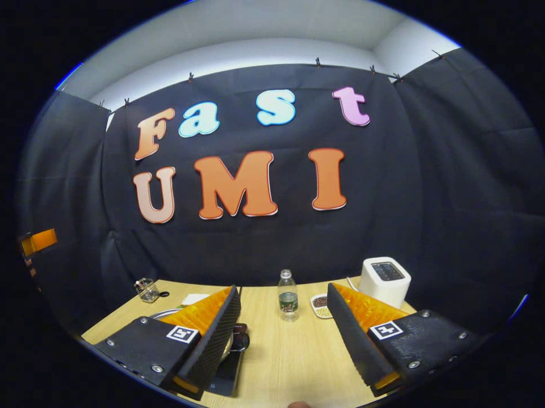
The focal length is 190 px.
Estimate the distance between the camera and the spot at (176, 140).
821 mm
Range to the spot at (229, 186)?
797 mm
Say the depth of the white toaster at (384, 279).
404 mm
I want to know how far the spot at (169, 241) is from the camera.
844 mm
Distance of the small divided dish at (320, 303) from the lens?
540 mm
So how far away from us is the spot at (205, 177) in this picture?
800 mm
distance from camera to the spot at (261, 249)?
825 mm
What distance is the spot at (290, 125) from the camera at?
785 mm
